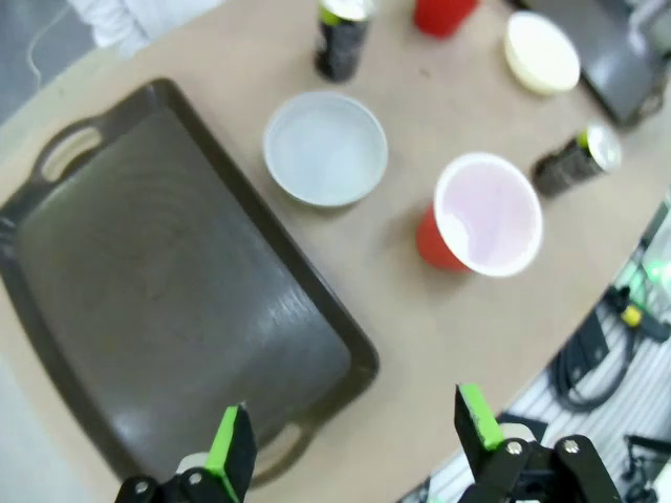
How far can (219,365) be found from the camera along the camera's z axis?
340mm

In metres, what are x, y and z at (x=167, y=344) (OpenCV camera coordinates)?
(-0.162, 0.084, 0.336)

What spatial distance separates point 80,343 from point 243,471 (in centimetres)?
30.7

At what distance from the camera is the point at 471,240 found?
1.187 ft

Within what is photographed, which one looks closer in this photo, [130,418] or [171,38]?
[130,418]

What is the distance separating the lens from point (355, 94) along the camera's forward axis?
0.400m

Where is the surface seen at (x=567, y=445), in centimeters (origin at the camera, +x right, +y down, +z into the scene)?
(7.0, 5.7, 8.9)

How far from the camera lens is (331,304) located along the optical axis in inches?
13.53

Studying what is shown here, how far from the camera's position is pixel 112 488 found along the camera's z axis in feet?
0.988

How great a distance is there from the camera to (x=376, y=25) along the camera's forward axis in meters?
0.418

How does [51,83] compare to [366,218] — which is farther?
[51,83]

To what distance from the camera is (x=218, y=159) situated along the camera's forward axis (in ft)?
1.188

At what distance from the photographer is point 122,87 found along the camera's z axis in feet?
1.210

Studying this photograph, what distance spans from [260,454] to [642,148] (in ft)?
2.271

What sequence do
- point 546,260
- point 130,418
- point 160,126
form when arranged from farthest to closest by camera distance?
point 546,260, point 160,126, point 130,418

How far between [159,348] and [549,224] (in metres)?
0.453

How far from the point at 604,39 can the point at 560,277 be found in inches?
18.67
